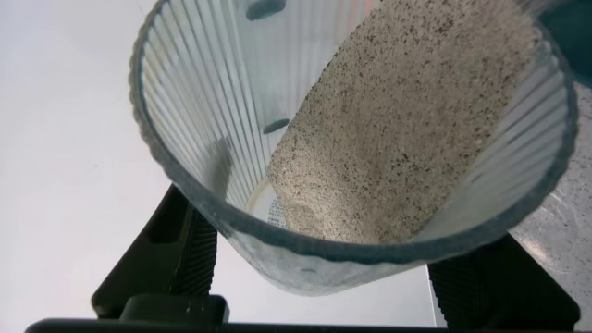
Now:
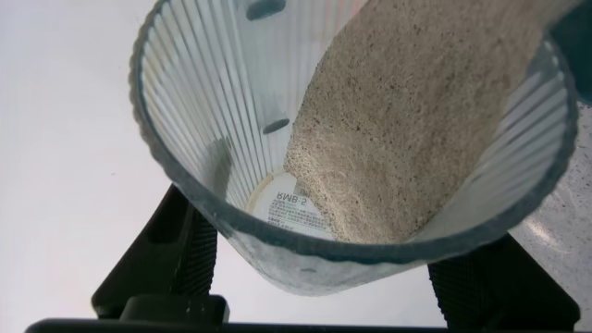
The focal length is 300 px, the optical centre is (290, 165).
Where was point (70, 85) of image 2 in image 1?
[53, 65]
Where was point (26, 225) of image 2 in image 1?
out of view
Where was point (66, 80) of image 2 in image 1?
[48, 59]
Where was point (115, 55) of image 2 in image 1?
[106, 37]
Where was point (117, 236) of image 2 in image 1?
[94, 233]
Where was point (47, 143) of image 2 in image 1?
[22, 128]
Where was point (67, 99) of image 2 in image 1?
[48, 80]
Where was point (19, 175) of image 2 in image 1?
out of view
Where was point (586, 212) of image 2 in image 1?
[590, 232]
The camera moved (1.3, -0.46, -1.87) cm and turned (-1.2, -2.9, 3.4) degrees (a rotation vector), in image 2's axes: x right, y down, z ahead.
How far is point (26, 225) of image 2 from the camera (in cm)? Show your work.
Match in image 1: out of view, so can't triangulate
Estimated depth ≈ 39.1 cm
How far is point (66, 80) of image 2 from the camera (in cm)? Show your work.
Match in image 1: (48, 59)
Lens distortion: small
Without the rotation = (48, 59) rotated by (1.2, 2.9, -3.4) degrees = (65, 70)
Shift in y = 70 - 80 = -10 px
Pixels from centre = 70 - 165 = -95 px
Depth = (focal length * move down - pixels from centre * move ahead) / shift = (300 * (-0.46) - (-95) * (-1.87)) / (-10) = (-138 - 177.65) / (-10) = -315.65 / (-10) = 31.6 cm
